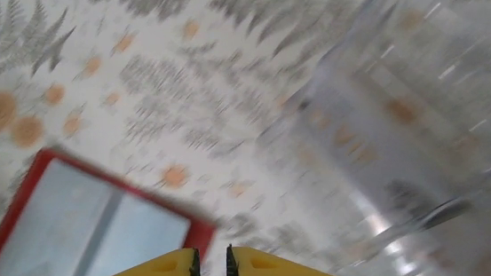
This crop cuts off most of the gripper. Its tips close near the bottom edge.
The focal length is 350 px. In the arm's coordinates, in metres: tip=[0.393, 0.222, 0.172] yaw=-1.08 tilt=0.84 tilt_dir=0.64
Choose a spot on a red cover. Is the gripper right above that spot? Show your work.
Red cover: pixel (201, 229)
Going straight down, the gripper lands at: (249, 267)
Offset right in the picture: about -0.032 m
Offset up in the picture: about 0.026 m
Picture right, in the arm's axes = (cos(yaw), sin(yaw)) = (cos(-1.08), sin(-1.08)) = (0.471, -0.882)
Picture up, in the arm's axes = (-sin(yaw), cos(yaw)) = (0.882, 0.471)
Move = offset right * picture right + offset up * picture up = -0.032 * (0.471, -0.882) + 0.026 * (0.882, 0.471) = (0.008, 0.040) m
Goal = tip + move = (0.393, 0.222) + (0.008, 0.040) = (0.401, 0.262) m
Length of the move = sqrt(0.008^2 + 0.040^2) = 0.041 m
Lined up (within 0.02 m)? 0.041 >= 0.02, so no
